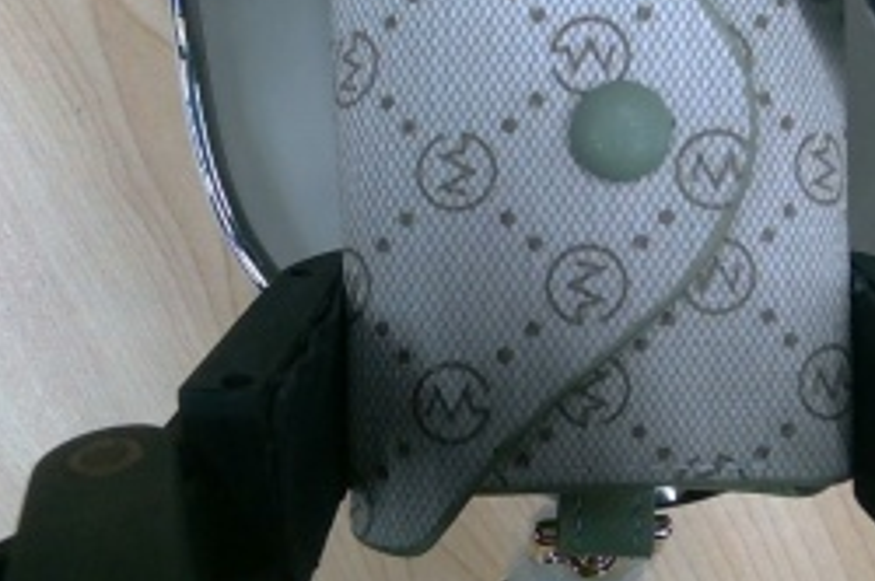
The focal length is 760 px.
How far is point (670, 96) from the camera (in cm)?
7.1
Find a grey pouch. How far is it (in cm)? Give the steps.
Location: (579, 148)
Edges: (343, 193), (844, 180)
Size in the image = √((844 - 343)² + (193 - 180)²) = 501 px
True size ≈ 5.0 cm
Depth = focal length · true size / size in the image = 760 · 5.0 / 501 = 7.6 cm
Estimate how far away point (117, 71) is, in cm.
17.4
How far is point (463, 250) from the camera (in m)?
0.07
